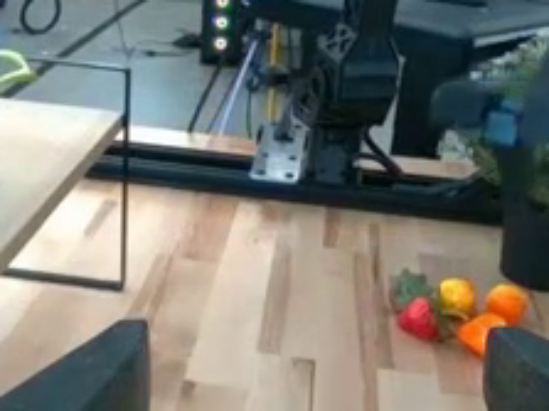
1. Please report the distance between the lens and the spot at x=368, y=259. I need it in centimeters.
70.5 cm
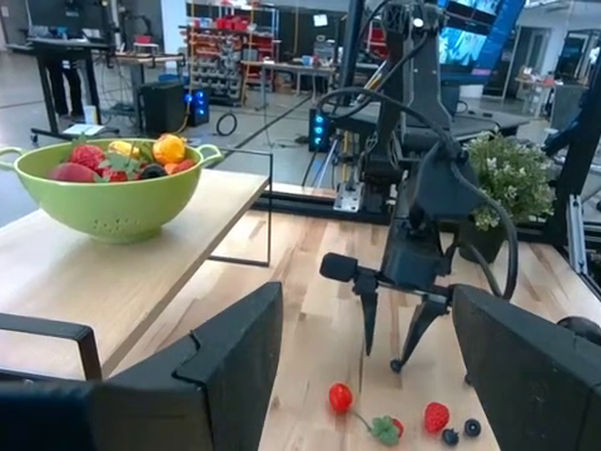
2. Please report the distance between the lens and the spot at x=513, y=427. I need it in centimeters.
7.5 cm
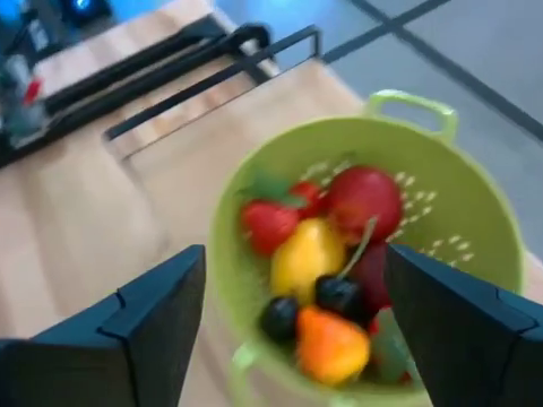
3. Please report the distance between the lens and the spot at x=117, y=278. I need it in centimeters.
41.0 cm
